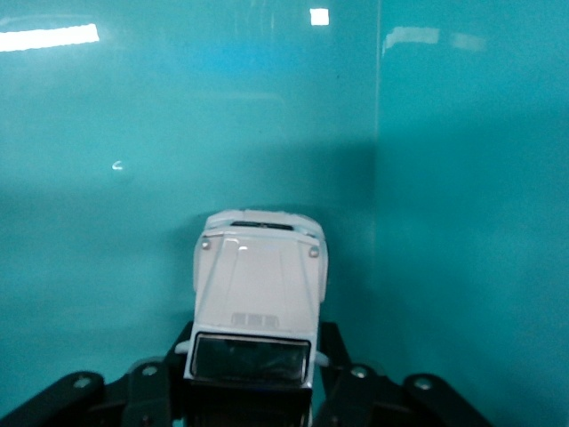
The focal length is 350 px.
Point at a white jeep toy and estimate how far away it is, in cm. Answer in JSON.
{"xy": [260, 260], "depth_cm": 12.3}
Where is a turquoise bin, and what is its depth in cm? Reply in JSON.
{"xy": [404, 124], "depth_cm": 13.7}
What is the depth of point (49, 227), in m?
0.146
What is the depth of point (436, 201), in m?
0.122
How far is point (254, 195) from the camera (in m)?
0.157
